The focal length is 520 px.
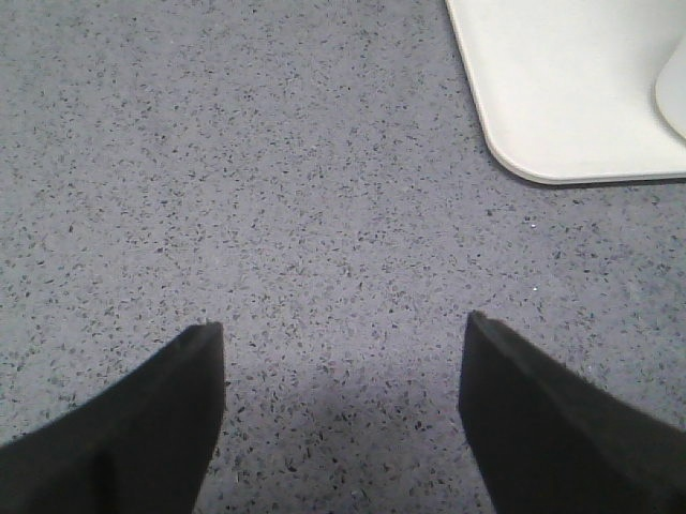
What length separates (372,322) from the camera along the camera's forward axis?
24.9cm

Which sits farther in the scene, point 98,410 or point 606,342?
point 606,342

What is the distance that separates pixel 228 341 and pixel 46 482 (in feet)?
0.595

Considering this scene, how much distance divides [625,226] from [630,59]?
0.136 m

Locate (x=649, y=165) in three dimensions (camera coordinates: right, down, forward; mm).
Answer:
(174, -39, 302)

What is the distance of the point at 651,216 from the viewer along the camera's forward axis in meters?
0.288

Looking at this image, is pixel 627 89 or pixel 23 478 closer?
pixel 23 478

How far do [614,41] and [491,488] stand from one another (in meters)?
0.350

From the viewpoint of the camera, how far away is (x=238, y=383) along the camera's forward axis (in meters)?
0.232

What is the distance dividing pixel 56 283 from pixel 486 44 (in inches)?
11.60

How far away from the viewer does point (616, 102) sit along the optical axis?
13.00 inches

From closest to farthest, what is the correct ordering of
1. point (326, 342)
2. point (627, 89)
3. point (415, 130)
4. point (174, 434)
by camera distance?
point (174, 434)
point (326, 342)
point (415, 130)
point (627, 89)

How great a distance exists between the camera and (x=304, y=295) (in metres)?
0.255

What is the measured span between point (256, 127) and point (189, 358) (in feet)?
0.749

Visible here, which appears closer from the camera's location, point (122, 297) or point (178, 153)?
point (122, 297)

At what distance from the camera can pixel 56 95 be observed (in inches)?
12.40

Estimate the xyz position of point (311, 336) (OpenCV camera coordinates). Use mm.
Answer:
(-15, 48, 244)

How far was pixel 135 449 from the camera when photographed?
7.9cm

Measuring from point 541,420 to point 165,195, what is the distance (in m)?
0.239

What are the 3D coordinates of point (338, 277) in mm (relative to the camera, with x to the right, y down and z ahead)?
(-3, 22, 261)

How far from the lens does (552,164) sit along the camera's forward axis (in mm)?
303

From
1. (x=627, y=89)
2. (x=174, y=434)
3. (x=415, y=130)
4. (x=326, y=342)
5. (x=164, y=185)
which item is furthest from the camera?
(x=627, y=89)

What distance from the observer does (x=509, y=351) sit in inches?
3.87
